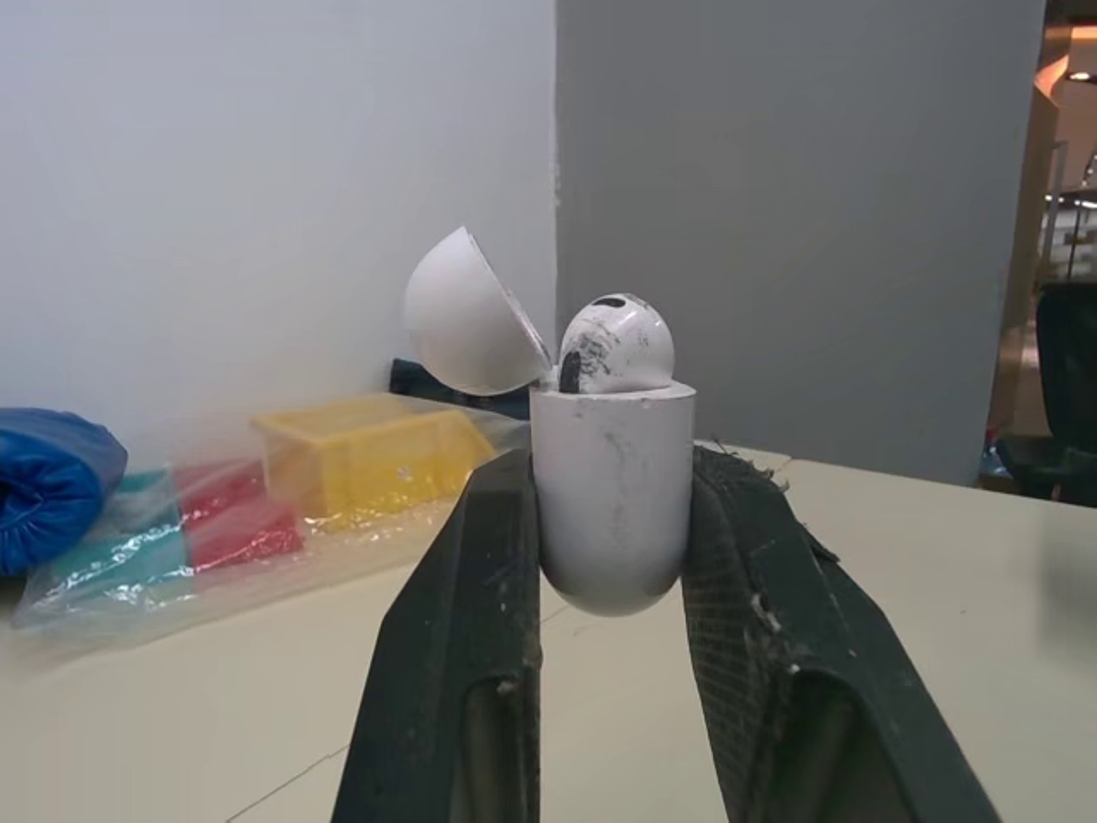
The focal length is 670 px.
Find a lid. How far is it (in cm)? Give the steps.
Location: (473, 338)
Edges: (422, 261), (507, 389)
Span in pixels = sqrt((507 - 422)**2 + (389 - 261)**2) = 154 px
Real span ~ 1.9 cm
Distance = focal length * real span / span in pixels = 670 * 1.9 / 154 = 8.3 cm
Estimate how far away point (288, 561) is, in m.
0.46
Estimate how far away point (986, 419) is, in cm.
79.2
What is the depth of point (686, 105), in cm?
82.5
